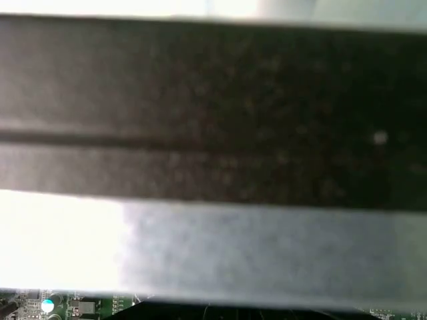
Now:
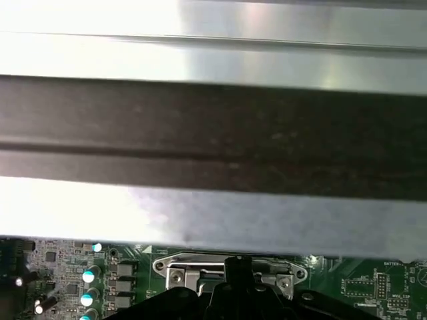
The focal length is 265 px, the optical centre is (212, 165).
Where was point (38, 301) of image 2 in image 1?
out of view
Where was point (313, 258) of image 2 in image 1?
hidden
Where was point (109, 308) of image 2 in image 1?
[73, 314]
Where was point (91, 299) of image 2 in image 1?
[52, 305]
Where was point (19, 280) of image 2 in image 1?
out of view
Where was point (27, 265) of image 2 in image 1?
out of view
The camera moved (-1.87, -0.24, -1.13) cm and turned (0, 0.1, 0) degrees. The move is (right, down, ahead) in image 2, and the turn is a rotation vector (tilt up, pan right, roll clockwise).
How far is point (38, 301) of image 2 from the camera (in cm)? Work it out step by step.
Same point in image 1: out of view, so can't triangulate
Depth by eye: about 17.0 cm
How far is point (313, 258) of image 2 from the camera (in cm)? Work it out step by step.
Same point in image 1: hidden, so can't triangulate
Depth by eye: about 17.6 cm
